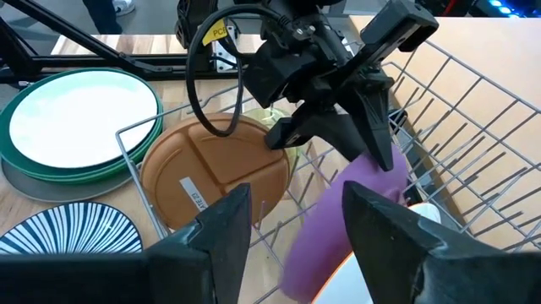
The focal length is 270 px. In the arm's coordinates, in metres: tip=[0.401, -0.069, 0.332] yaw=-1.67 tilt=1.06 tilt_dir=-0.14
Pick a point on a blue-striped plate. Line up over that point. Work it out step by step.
Blue-striped plate: pixel (83, 227)
Going straight down, the gripper lands: below the image
Gap right in the image ~ -0.269 m
Gap up in the image ~ 0.116 m
Image right, in the arm's axes = (cos(yaw), sin(yaw)) = (cos(-1.67), sin(-1.67)) = (-0.099, -0.995)
Image up, in the arm's axes = (-sin(yaw), cos(yaw)) = (0.995, -0.099)
Move = gap right * image right + gap up * image up = -0.269 * (-0.099, -0.995) + 0.116 * (0.995, -0.099) = (0.142, 0.256) m
Target = tip + move = (0.401, -0.069) + (0.142, 0.256) = (0.543, 0.187) m
Length of the move = sqrt(0.142**2 + 0.256**2) = 0.293 m
Lined up before the move (within 0.02 m)? 0.293 >= 0.02, so no
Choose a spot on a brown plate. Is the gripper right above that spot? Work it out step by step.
Brown plate: pixel (198, 164)
Going straight down, the gripper lands: below the image
Gap right in the image ~ -0.079 m
Gap up in the image ~ 0.128 m
Image right, in the arm's axes = (cos(yaw), sin(yaw)) = (cos(-1.67), sin(-1.67)) = (-0.099, -0.995)
Image up, in the arm's axes = (-sin(yaw), cos(yaw)) = (0.995, -0.099)
Move = gap right * image right + gap up * image up = -0.079 * (-0.099, -0.995) + 0.128 * (0.995, -0.099) = (0.135, 0.066) m
Target = tip + move = (0.401, -0.069) + (0.135, 0.066) = (0.536, -0.003) m
Length of the move = sqrt(0.135**2 + 0.066**2) = 0.150 m
Lined up (within 0.02 m)? 0.150 >= 0.02, so no
